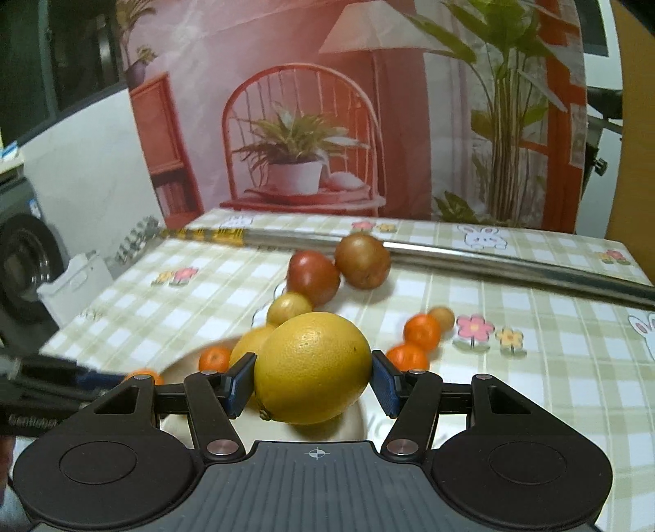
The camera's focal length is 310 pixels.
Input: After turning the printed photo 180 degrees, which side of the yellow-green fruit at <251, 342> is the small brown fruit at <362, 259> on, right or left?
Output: left
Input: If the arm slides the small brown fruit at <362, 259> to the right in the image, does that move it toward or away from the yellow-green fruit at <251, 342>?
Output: away from
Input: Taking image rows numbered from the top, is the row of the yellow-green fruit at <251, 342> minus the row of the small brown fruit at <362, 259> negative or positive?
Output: positive
